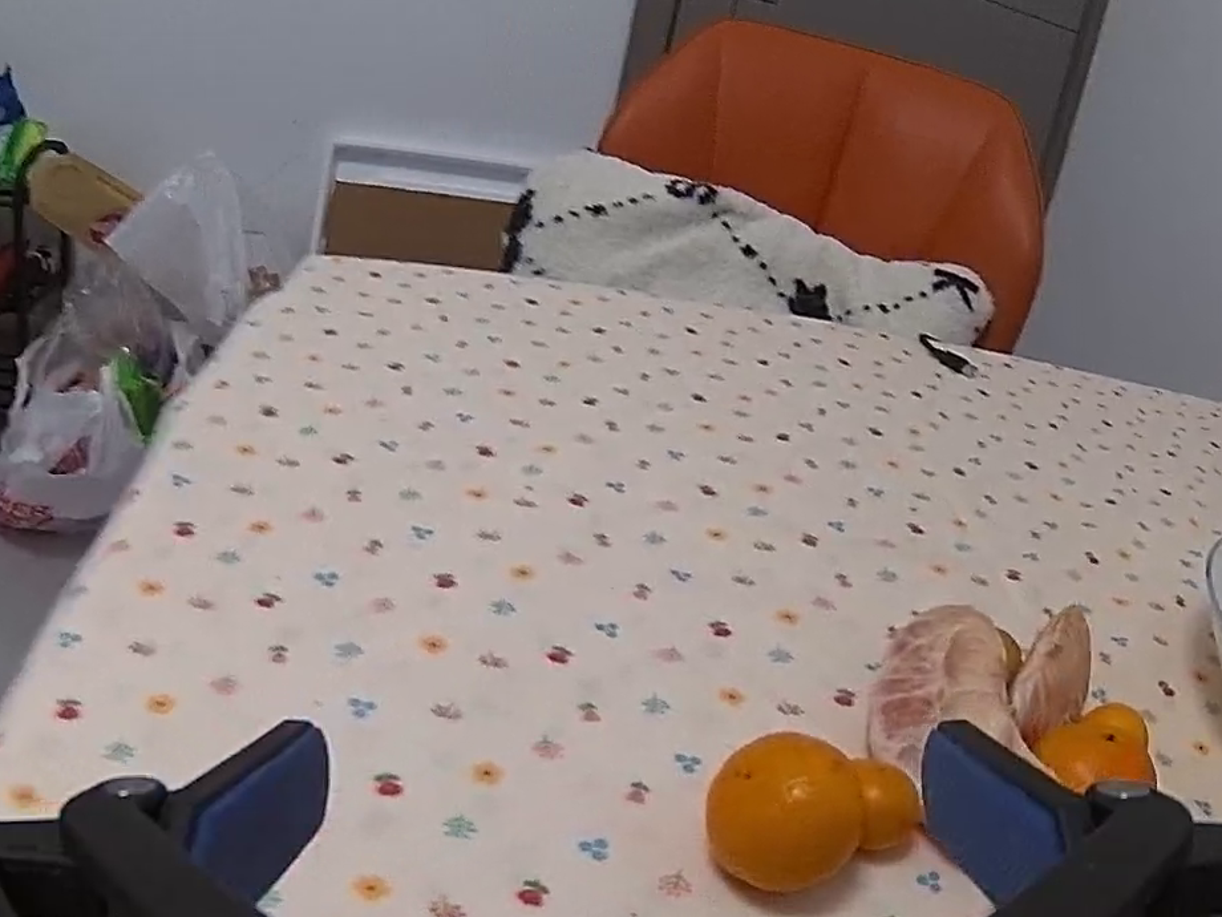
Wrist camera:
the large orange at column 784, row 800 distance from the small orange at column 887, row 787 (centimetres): 4.0
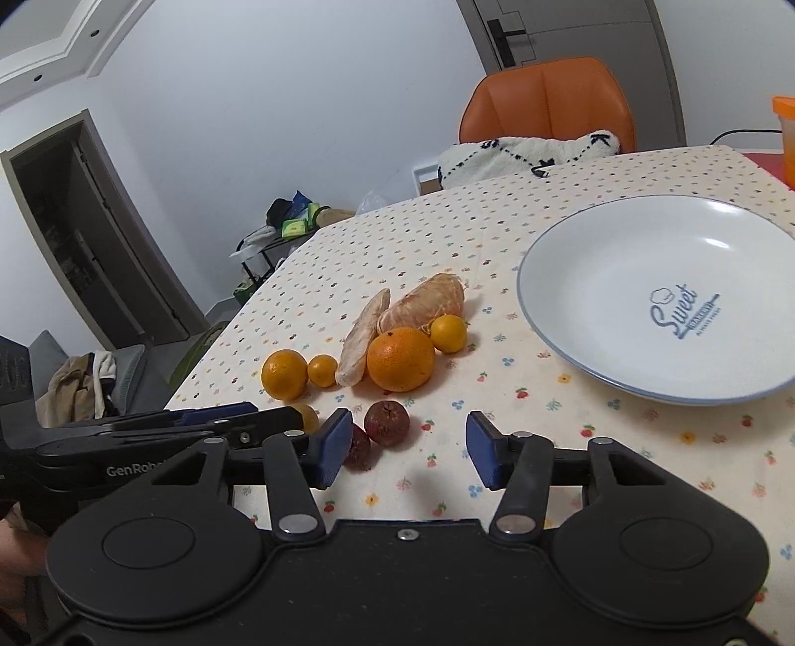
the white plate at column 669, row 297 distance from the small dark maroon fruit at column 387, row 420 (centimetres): 19.1
